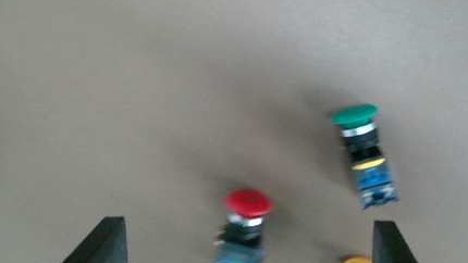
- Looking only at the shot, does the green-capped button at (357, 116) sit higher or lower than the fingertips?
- higher
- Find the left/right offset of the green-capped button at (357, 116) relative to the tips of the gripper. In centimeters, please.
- right 7.2 cm
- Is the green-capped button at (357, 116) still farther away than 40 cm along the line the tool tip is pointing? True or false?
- false
